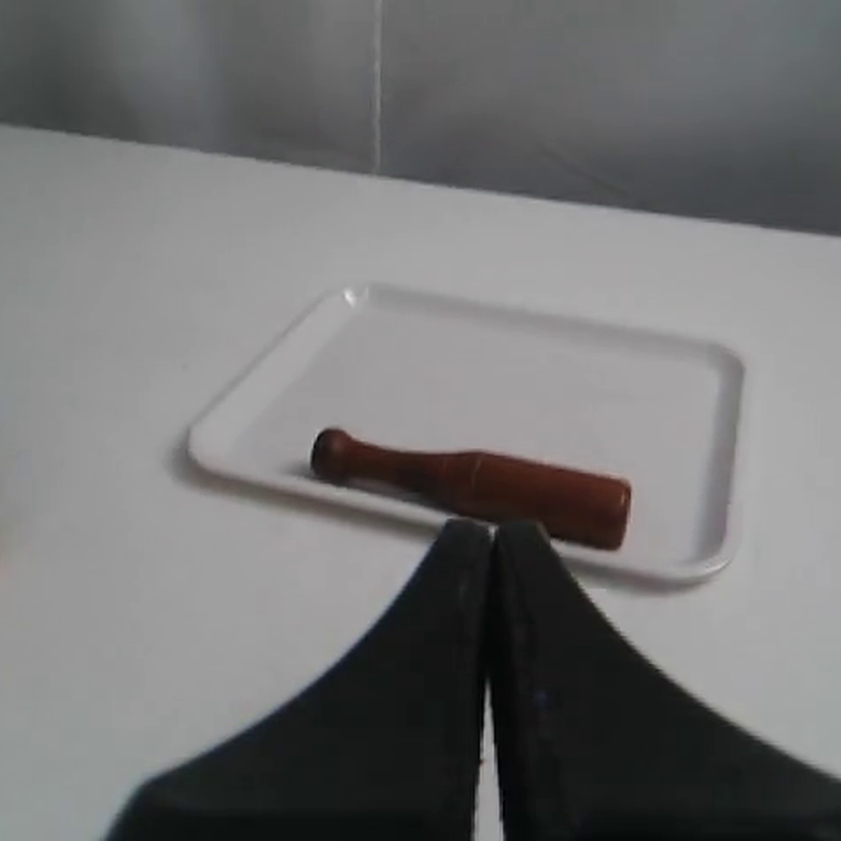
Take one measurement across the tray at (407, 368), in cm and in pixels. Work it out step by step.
Actual span ≈ 26.3 cm
Edges: (256, 361), (738, 476)
Apparent span = √((738 − 256)² + (476 − 361)²) = 496 px
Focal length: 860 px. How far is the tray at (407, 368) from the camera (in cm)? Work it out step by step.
Depth = focal length × actual span / apparent span = 860 × 26.3 / 496 = 45.6 cm
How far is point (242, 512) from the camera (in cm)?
39.3
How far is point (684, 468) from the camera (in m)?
0.432
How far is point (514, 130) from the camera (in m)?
0.794
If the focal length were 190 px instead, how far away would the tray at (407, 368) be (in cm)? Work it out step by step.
Depth = focal length × actual span / apparent span = 190 × 26.3 / 496 = 10.1 cm
